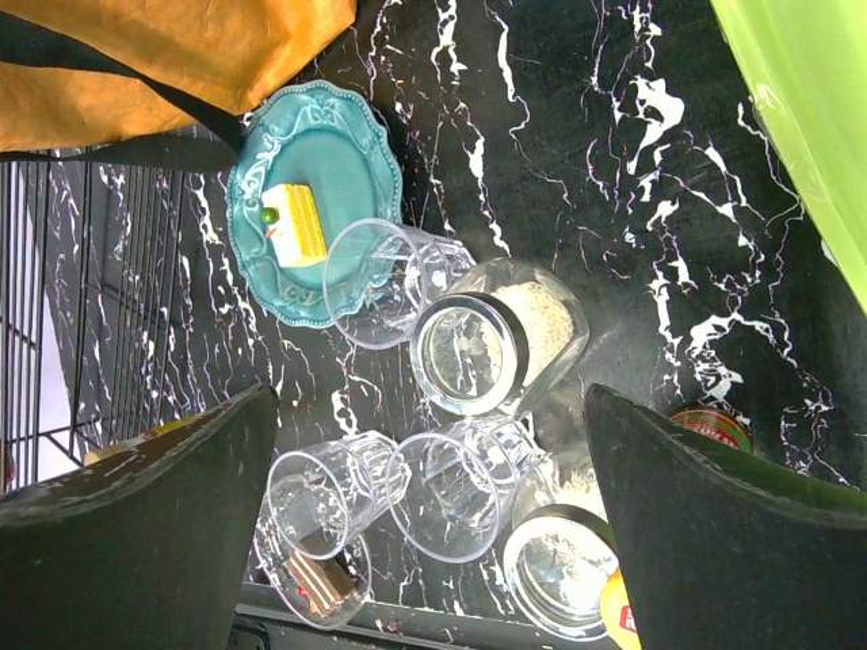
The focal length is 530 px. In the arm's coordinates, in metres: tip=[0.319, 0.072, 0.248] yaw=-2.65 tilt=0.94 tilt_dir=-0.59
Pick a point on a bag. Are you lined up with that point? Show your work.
Bag: at (203, 61)
Going straight down, the gripper lands at: (631, 337)
Offset right in the picture ≈ -0.306 m
Offset up in the picture ≈ 0.213 m
Picture right, in the arm's axes = (cos(yaw), sin(yaw)) = (cos(-2.65), sin(-2.65)) = (-0.882, -0.472)
Picture up, in the arm's axes = (-sin(yaw), cos(yaw)) = (0.472, -0.882)
Move = offset right × picture right + offset up × picture up = -0.306 × (-0.882, -0.472) + 0.213 × (0.472, -0.882) = (0.370, -0.043) m
Target = tip + move = (0.319, 0.072) + (0.370, -0.043) = (0.689, 0.029) m
Length of the move = √(0.370² + (-0.043)²) = 0.372 m
Lined up (within 0.02 m)? 0.372 ≥ 0.02, so no
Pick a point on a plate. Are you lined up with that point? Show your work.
Plate: at (317, 136)
Going straight down, the gripper lands at: (631, 337)
Offset right in the picture ≈ -0.257 m
Offset up in the picture ≈ 0.165 m
Picture right, in the arm's axes = (cos(yaw), sin(yaw)) = (cos(-2.65), sin(-2.65)) = (-0.882, -0.472)
Picture up, in the arm's axes = (-sin(yaw), cos(yaw)) = (0.472, -0.882)
Move = offset right × picture right + offset up × picture up = -0.257 × (-0.882, -0.472) + 0.165 × (0.472, -0.882) = (0.305, -0.024) m
Target = tip + move = (0.319, 0.072) + (0.305, -0.024) = (0.624, 0.048) m
Length of the move = √(0.305² + (-0.024)²) = 0.306 m
Lined up (within 0.02 m)? 0.306 ≥ 0.02, so no
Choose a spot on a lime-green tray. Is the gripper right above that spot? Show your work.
Lime-green tray: at (799, 50)
Going straight down, the gripper lands at: (631, 337)
Offset right in the picture ≈ 0.087 m
Offset up in the picture ≈ 0.158 m
Picture right, in the arm's axes = (cos(yaw), sin(yaw)) = (cos(-2.65), sin(-2.65)) = (-0.882, -0.472)
Picture up, in the arm's axes = (-sin(yaw), cos(yaw)) = (0.472, -0.882)
Move = offset right × picture right + offset up × picture up = 0.087 × (-0.882, -0.472) + 0.158 × (0.472, -0.882) = (-0.002, -0.180) m
Target = tip + move = (0.319, 0.072) + (-0.002, -0.180) = (0.317, -0.108) m
Length of the move = √((-0.002)² + (-0.180)²) = 0.180 m
Lined up (within 0.02 m)? 0.180 ≥ 0.02, so no
